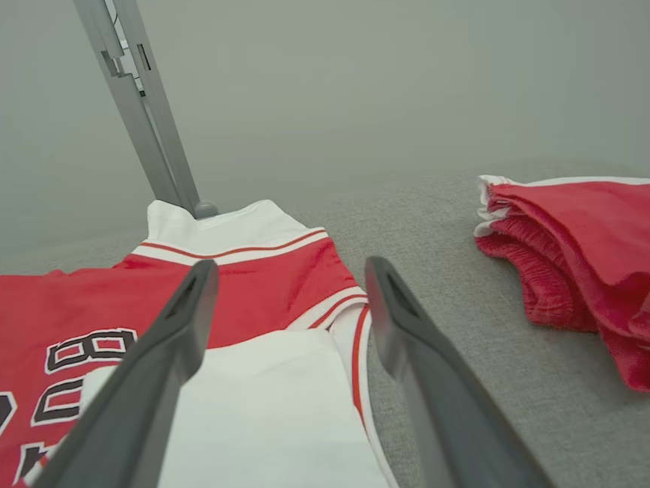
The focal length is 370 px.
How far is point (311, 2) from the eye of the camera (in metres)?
0.50

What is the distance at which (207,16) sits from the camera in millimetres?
486

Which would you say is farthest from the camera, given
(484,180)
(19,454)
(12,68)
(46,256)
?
(12,68)

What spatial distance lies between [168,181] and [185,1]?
27.6cm

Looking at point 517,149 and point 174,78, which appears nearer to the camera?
point 174,78

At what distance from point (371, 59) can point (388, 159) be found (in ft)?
0.55

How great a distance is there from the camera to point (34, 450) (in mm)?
164

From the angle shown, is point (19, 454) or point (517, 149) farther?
point (517, 149)

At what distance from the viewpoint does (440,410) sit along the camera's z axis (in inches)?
2.79

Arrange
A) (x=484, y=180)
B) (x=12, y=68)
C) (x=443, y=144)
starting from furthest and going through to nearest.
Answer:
(x=443, y=144) > (x=12, y=68) > (x=484, y=180)

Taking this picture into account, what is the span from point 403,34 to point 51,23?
499 mm

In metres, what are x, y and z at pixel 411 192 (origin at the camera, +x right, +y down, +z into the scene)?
(0.079, -0.048, 0.359)

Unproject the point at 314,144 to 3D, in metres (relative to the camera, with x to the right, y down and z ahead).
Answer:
(-0.019, -0.167, 0.621)

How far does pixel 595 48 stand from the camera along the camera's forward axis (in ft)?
1.99

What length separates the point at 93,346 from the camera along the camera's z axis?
0.20 metres

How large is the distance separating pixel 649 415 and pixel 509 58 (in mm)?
570

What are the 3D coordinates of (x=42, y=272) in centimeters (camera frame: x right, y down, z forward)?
(-25.1, 2.6, 29.6)

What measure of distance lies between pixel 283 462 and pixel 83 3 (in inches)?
23.43

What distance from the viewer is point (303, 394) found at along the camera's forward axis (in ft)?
0.59

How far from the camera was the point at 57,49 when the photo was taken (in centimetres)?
46.8

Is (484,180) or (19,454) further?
(484,180)

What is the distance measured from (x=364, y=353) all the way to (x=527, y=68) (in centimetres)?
60.0

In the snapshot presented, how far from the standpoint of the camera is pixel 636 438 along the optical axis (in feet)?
0.55
